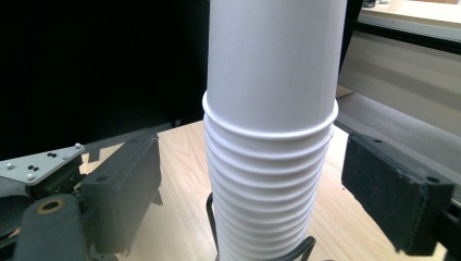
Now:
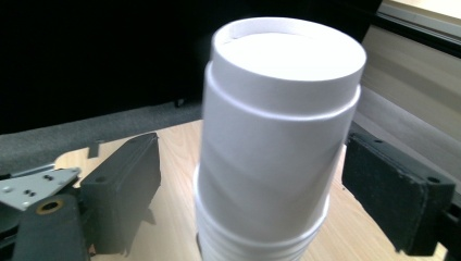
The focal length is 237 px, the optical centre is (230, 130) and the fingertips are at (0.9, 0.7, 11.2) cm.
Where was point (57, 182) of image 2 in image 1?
[61, 158]
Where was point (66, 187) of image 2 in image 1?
[70, 164]
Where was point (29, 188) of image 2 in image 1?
[33, 164]
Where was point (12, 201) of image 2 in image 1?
[15, 176]
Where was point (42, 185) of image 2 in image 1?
[46, 161]
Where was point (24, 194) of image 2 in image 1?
[27, 169]
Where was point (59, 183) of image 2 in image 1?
[63, 158]
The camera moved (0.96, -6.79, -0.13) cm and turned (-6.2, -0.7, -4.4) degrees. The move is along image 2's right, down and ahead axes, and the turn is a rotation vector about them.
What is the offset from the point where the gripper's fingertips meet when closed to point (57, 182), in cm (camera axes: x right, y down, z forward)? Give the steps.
Match in image 1: (61, 158)
Lens distortion: small
With the camera's turn undone = (61, 158) rotated by (6.2, 0.7, 4.4) degrees = (65, 119)
Disparity in y = 119 - 182 = -63 px
Pixels from centre = 119 - 130 = -11 px
Depth = (focal length * move down - pixels from centre * move ahead) / disparity = (237 * (-6.79) - (-11) * (-0.13)) / (-63) = (-1609.23 - 1.43) / (-63) = -1610.66 / (-63) = 25.6 cm
Right of the camera ~ -18.9 cm
Down from the camera ~ 5.7 cm
Offset = (right, down, depth) - fingertips = (-18.9, 5.7, 25.6) - (0.9, 0.7, 11.2) = (-19.8, 5.0, 14.4) cm
Is that point where the fingertips would close? no
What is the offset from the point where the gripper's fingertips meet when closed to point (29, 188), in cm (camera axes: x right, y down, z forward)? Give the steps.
Match in image 1: (33, 164)
Lens distortion: small
With the camera's turn undone = (33, 164) rotated by (6.2, 0.7, 4.4) degrees = (38, 123)
Disparity in y = 123 - 188 = -65 px
Pixels from centre = 123 - 130 = -7 px
Depth = (focal length * move down - pixels from centre * move ahead) / disparity = (237 * (-6.79) - (-7) * (-0.13)) / (-65) = (-1609.23 - 0.91) / (-65) = -1610.14 / (-65) = 24.8 cm
Right of the camera ~ -21.2 cm
Down from the camera ~ 6.2 cm
Offset = (right, down, depth) - fingertips = (-21.2, 6.2, 24.8) - (0.9, 0.7, 11.2) = (-22.1, 5.5, 13.6) cm
Is that point where the fingertips would close? no
